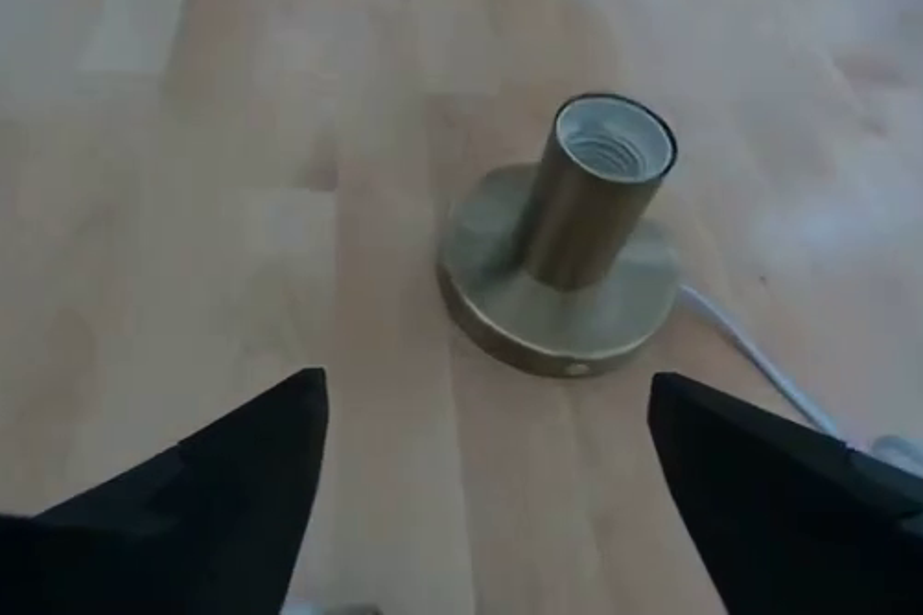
pointing at the brass socket: required horizontal and vertical move
3.9 cm to the right, then 0.1 cm up
Along the approach direction, how far is the brass socket past the fingertips?
10.6 cm
